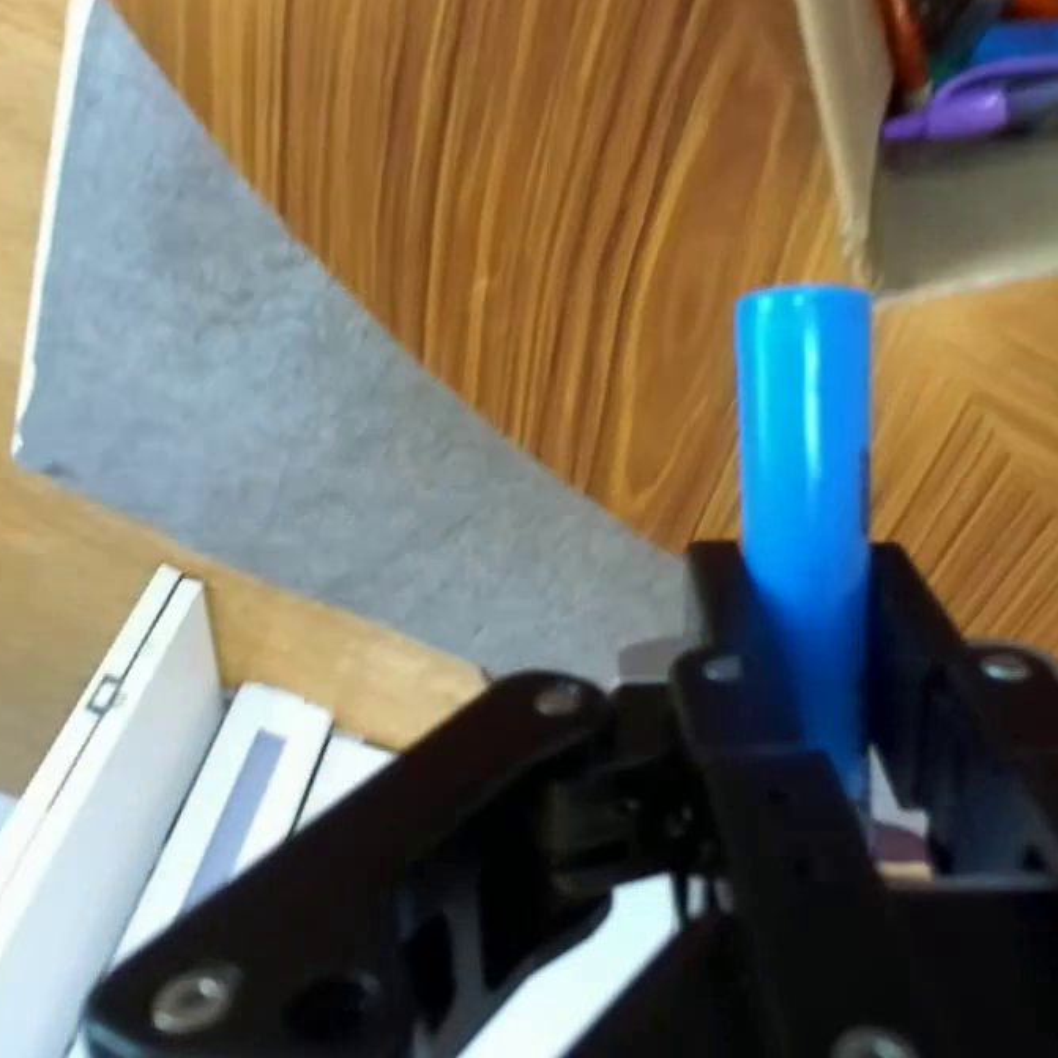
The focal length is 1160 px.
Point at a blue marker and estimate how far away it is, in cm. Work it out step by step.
Location: (803, 322)
Opposite edges: (741, 544), (868, 544)
Size in the image = 868 - 741 = 127 px
Physical size: about 1.7 cm
Depth = focal length * physical size / size in the image = 1160 * 1.7 / 127 = 15.5 cm
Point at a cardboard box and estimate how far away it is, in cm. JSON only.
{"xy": [1005, 208], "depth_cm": 27.1}
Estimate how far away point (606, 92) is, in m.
0.34
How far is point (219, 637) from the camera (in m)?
2.19
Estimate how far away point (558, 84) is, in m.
0.34
